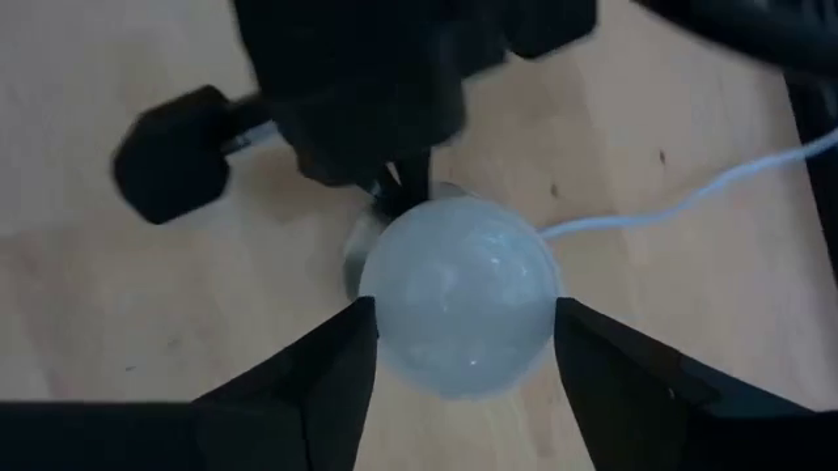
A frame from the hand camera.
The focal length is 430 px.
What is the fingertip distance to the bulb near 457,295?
0.005 m
